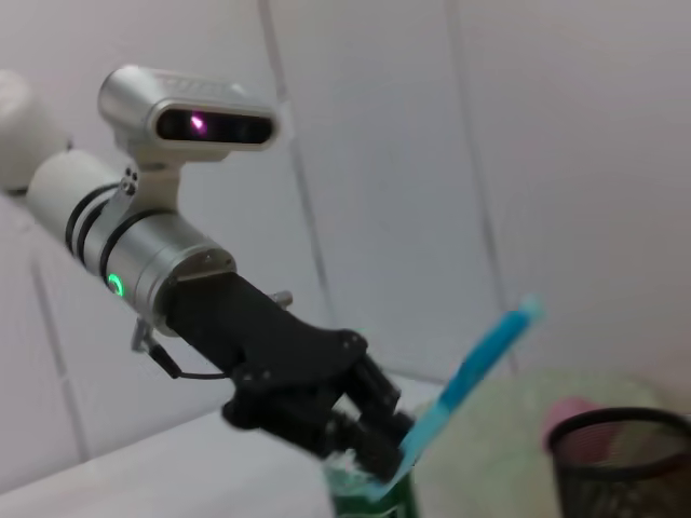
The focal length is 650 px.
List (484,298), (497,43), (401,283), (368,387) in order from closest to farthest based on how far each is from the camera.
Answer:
(368,387), (497,43), (484,298), (401,283)

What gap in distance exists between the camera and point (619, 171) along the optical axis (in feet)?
1.864

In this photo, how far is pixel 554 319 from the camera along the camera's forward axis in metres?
0.674

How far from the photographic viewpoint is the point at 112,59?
0.905m

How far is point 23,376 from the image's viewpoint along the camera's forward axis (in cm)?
86.7

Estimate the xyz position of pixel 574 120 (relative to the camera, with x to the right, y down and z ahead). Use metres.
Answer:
(0.200, -0.126, 0.592)

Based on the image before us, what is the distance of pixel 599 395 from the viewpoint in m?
0.627

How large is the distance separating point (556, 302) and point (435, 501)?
9.25 inches

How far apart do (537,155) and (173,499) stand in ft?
1.705

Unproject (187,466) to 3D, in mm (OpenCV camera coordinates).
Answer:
(-197, 248, 787)

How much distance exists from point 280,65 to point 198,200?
24.5 centimetres

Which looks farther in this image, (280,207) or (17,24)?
(280,207)

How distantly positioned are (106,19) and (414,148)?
0.465m

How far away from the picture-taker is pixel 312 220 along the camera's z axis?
3.453 ft

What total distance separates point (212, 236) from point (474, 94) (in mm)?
471

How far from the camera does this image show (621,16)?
53.0cm

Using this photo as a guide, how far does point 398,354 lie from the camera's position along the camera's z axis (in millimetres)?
939

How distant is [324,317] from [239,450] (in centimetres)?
32.2

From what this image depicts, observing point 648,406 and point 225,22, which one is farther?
point 225,22

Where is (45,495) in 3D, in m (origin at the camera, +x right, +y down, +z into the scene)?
(-0.372, 0.287, 0.800)

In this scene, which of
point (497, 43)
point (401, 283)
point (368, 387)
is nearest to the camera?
point (368, 387)

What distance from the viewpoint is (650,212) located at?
553 mm

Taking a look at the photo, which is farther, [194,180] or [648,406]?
[194,180]
